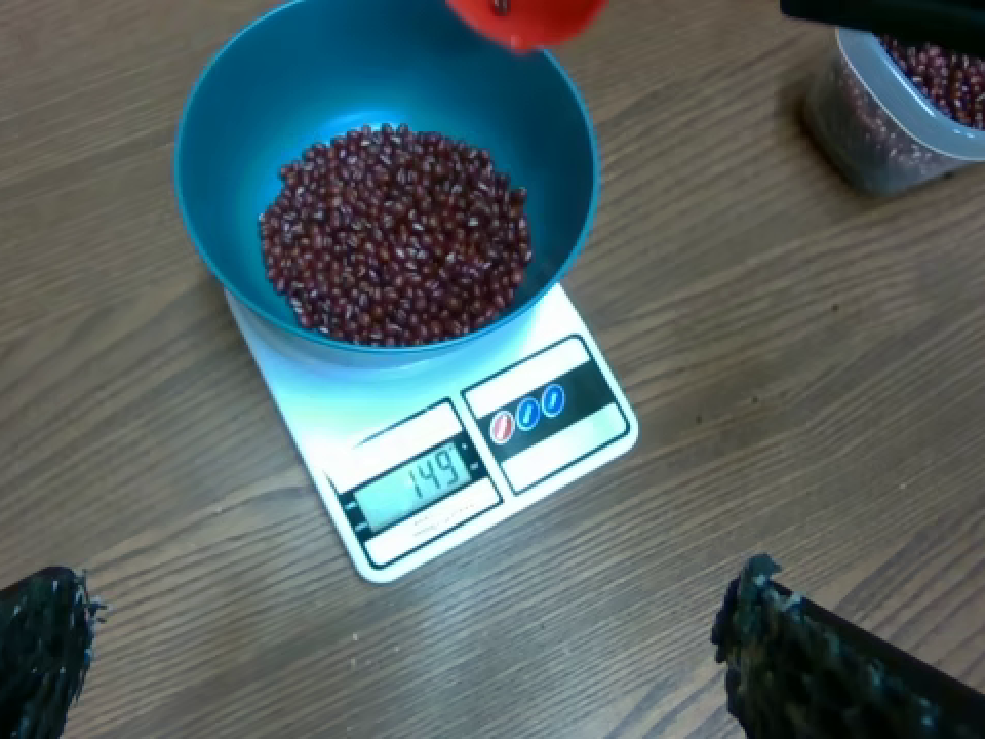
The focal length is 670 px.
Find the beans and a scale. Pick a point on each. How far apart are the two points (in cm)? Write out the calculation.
Beans: pixel (397, 230), depth ≈ 30.2 cm
Scale: pixel (454, 440), depth ≈ 31.9 cm
Gap across the image ≈ 10.0 cm
Depth gap = 31.9 − 30.2 = 1.7 cm
Distance = √(gap across the image² + depth gap²) = √(10.0² + 1.7²) = 10.1 cm
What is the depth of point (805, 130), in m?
0.407
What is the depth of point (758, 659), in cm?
8.8
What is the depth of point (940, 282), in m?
0.379
